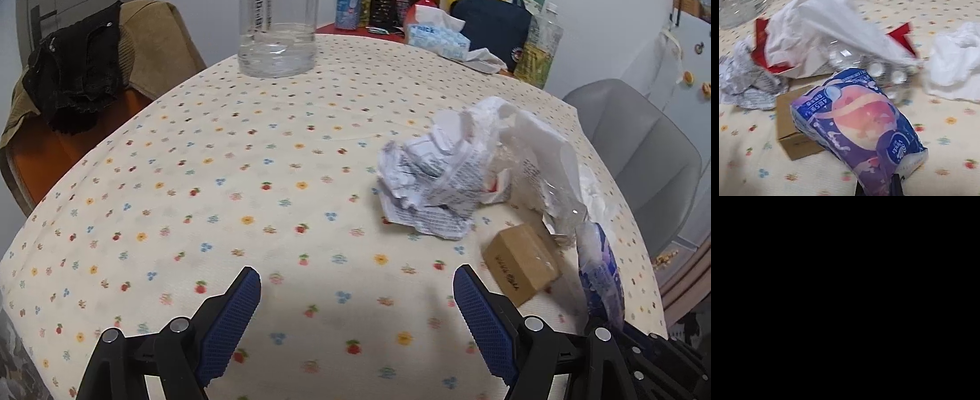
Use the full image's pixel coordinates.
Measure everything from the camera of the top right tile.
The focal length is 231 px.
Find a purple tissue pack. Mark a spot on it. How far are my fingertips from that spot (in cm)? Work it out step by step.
Where the fingertips would meet: pixel (877, 185), depth ≈ 12.9 cm
Purple tissue pack: pixel (861, 124), depth ≈ 11.7 cm
Forward = object depth − fingertip depth = 11.7 − 12.9 = -1.2 cm
Right of the fingertips ≈ -0.8 cm
Down from the fingertips ≈ -3.5 cm
Straight-line distance = √(forward² + right² + down²) = √((-1.2)² + (-0.8)² + (-3.5)²) = 3.8 cm
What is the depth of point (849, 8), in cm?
17.9
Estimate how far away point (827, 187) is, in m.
0.142
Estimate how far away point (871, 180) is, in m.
0.113
